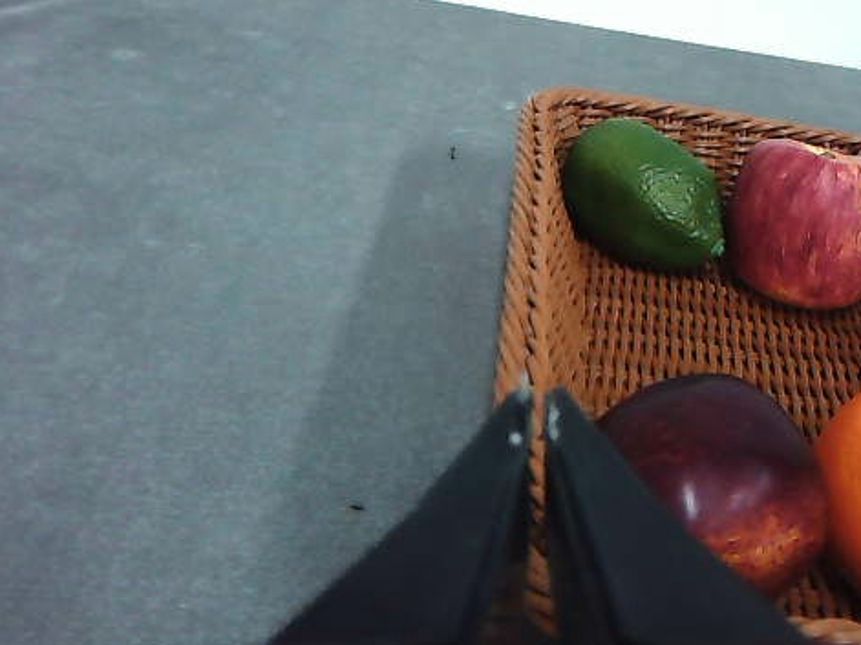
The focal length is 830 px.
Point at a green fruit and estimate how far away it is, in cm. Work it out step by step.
Location: (640, 194)
Edges: (570, 153), (723, 247)
Span in the image = √((723 - 570)² + (247 - 153)²) = 180 px
Real span ≈ 7.9 cm
Distance from the camera = focal length · real span / span in the image = 830 · 7.9 / 180 = 36.4 cm
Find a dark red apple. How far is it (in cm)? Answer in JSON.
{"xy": [710, 441], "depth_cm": 21.0}
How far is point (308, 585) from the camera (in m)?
0.233
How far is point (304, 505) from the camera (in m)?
0.255
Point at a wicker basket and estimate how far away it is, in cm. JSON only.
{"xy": [591, 326], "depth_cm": 33.6}
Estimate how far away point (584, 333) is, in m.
0.329
